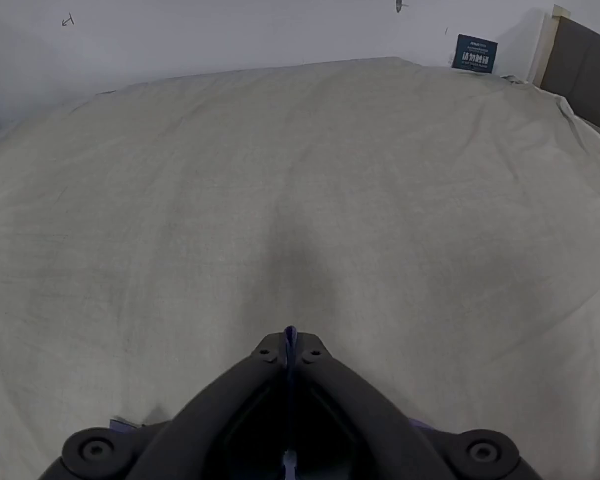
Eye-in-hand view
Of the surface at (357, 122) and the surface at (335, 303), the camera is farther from the surface at (357, 122).
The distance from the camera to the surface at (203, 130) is 42.4 cm.
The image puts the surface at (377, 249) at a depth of 28.3 cm.
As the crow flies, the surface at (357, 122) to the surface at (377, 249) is 25.4 cm.
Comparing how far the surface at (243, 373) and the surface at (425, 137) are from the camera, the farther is the surface at (425, 137).
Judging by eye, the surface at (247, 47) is 64.6 cm from the camera.
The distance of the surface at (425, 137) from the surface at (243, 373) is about 44.7 cm.
